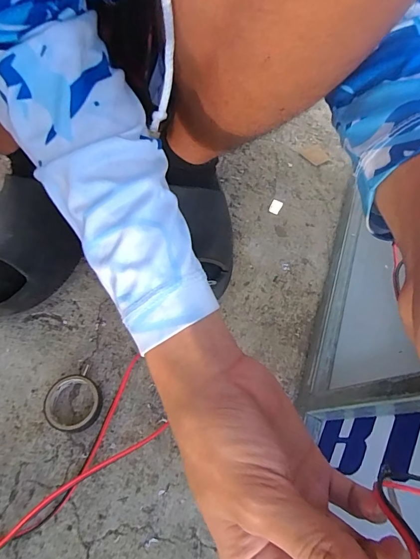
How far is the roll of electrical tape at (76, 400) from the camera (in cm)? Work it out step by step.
Opposite edges: (43, 403), (102, 403)
Actual size: about 5.7 cm
Size in the image = 102 - 43 = 59 px
Focal length: about 360 px
Distance from the camera = focal length * actual size / size in the image = 360 * 5.7 / 59 = 34.8 cm
